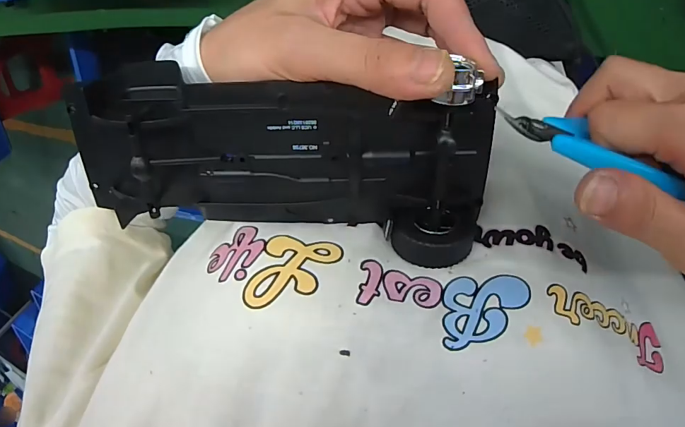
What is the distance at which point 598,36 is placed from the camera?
490mm

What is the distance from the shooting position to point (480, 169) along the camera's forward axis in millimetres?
191

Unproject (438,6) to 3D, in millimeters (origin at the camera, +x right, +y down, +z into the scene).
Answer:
(41, -83, 162)

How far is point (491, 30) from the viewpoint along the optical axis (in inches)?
13.02

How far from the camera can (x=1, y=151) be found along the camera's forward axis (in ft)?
4.716

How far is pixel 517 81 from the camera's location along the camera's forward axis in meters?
0.315

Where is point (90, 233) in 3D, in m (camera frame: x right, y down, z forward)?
(-0.164, 0.020, 0.254)

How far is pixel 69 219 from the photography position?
0.865 ft

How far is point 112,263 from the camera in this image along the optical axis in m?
0.256

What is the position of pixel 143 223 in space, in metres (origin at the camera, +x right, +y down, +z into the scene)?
(-0.146, 0.012, 0.300)

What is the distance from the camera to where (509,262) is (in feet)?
0.638

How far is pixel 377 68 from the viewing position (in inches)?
5.77
